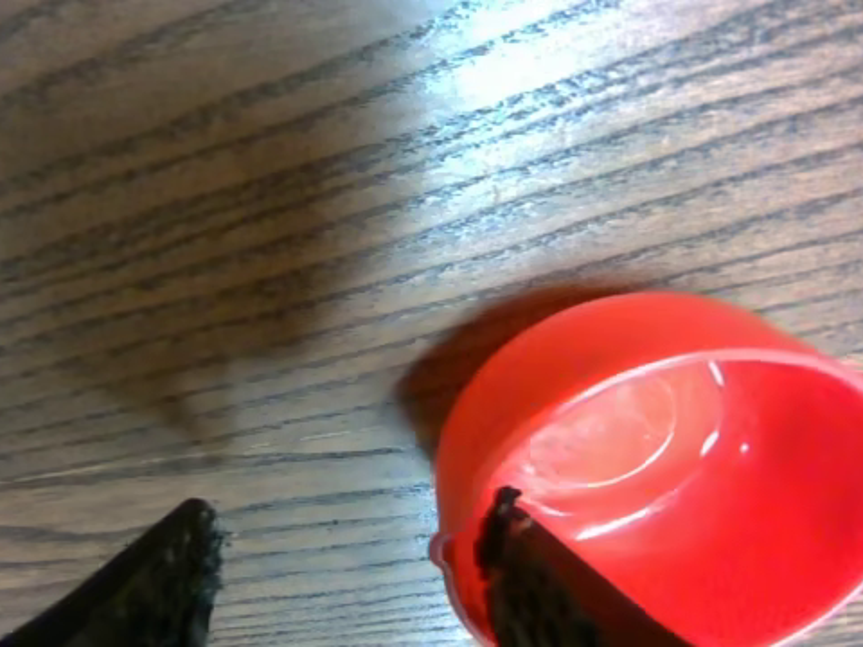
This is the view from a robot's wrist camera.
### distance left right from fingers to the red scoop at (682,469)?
Right by 59 millimeters.

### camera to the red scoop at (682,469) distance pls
105 millimeters.

